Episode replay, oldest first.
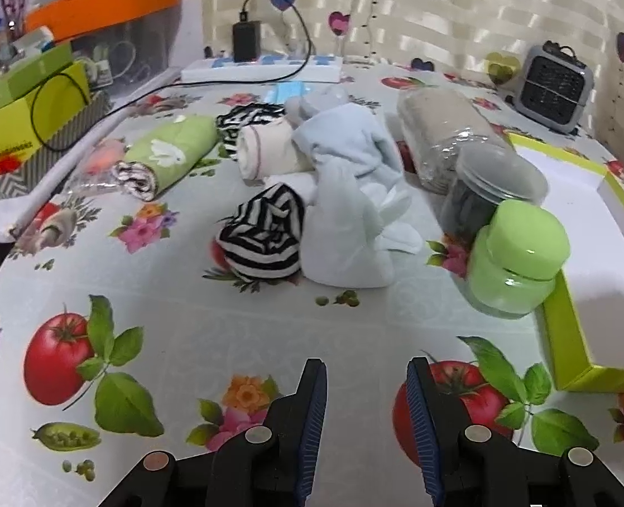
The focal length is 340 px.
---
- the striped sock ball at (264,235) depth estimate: 206 millimeters
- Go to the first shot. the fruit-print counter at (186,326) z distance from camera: 191 millimeters
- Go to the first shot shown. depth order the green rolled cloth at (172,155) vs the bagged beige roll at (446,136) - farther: The green rolled cloth
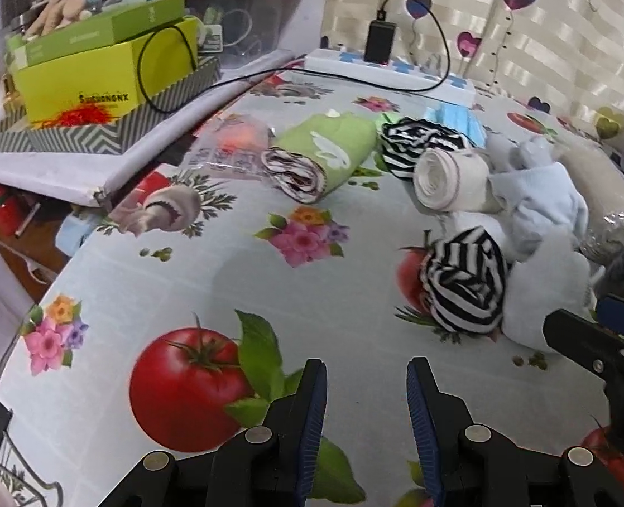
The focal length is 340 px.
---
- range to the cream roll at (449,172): 212 millimeters
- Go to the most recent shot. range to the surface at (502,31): 421 millimeters
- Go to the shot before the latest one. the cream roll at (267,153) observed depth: 248 millimeters
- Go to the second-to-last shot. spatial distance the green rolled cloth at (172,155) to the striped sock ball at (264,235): 140 millimeters
